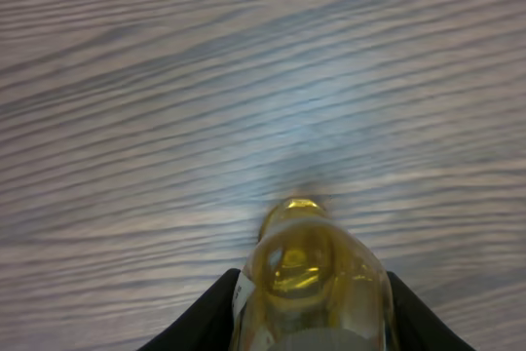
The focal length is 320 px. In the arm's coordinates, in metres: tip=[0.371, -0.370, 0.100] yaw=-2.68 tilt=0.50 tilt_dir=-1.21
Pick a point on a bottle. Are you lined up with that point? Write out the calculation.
Bottle: at (314, 300)
Going straight down, the gripper lands at: (306, 288)
Error right in the picture ≈ 0.001 m
Error up in the picture ≈ 0.002 m
Picture right, in the arm's axes = (cos(yaw), sin(yaw)) = (cos(-2.68), sin(-2.68)) = (-0.895, -0.445)
Picture up, in the arm's axes = (-sin(yaw), cos(yaw)) = (0.445, -0.895)
Move = error right * picture right + error up * picture up = 0.001 * (-0.895, -0.445) + 0.002 * (0.445, -0.895) = (0.000, -0.002) m
New position = tip + move = (0.371, -0.370) + (0.000, -0.002) = (0.371, -0.372) m
Length of the move = sqrt(0.000^2 + (-0.002)^2) = 0.002 m
Lined up (within 0.02 m)? 0.002 < 0.02, so yes
